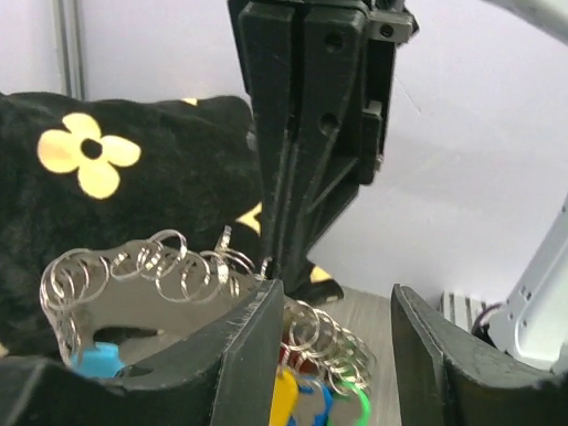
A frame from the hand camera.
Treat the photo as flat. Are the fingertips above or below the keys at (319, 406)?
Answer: above
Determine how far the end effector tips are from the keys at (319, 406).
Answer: 6.8 centimetres
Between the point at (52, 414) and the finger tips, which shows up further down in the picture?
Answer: the point at (52, 414)
